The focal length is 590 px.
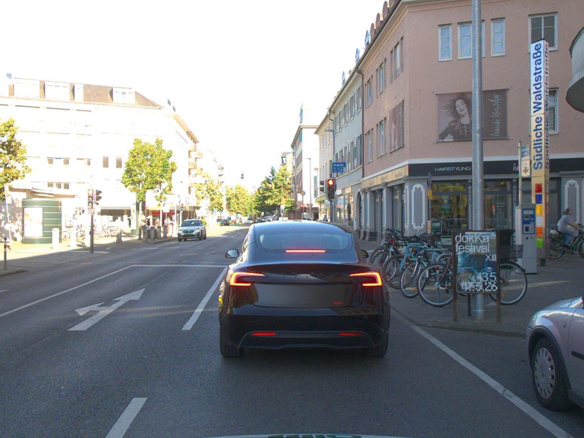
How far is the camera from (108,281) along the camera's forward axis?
14733mm

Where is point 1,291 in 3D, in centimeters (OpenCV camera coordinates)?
(-664, 158, 1338)

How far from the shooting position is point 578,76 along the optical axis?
33.7 feet

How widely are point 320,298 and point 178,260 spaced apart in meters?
16.4

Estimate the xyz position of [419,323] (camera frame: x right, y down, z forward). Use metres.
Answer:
(1.85, 1.45, 8.57)

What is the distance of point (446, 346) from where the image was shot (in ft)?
23.0

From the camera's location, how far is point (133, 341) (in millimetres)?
7362

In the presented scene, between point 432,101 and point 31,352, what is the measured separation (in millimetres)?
23462

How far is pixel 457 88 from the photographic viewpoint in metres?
26.8

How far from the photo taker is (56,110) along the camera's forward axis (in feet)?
257

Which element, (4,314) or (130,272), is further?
(130,272)

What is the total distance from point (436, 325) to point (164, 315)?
415 centimetres

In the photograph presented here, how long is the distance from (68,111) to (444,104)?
212 ft

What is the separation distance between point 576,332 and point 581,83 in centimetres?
740

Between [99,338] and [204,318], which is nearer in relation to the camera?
[99,338]

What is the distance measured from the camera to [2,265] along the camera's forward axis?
20.5m

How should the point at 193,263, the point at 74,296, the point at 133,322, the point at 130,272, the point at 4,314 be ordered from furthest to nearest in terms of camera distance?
the point at 193,263 → the point at 130,272 → the point at 74,296 → the point at 4,314 → the point at 133,322

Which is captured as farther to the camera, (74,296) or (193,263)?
(193,263)

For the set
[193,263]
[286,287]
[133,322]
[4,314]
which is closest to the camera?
[286,287]

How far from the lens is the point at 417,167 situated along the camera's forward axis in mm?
27273

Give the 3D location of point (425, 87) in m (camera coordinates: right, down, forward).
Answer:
(6.17, -5.78, 27.27)

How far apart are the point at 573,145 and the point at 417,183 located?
6718mm

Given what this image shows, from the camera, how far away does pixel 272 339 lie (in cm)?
566
